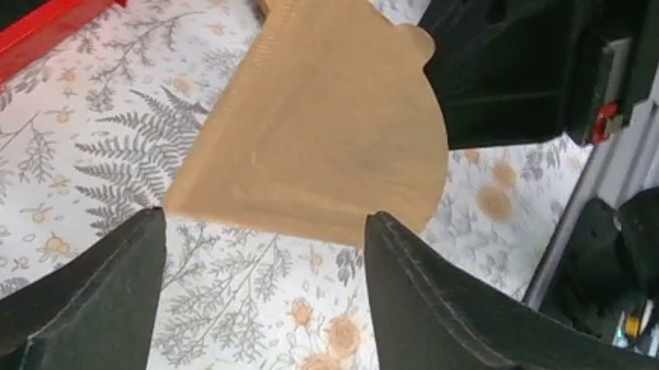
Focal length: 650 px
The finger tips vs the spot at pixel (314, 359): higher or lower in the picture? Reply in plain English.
The finger tips are higher in the picture.
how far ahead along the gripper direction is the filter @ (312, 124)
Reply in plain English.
Along the tool axis, the filter @ (312, 124) sits beyond the tool tip by 6.9 centimetres.
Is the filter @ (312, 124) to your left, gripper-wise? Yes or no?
No
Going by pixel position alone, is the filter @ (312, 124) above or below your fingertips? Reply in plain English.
The filter @ (312, 124) appears above the fingertips in the picture.
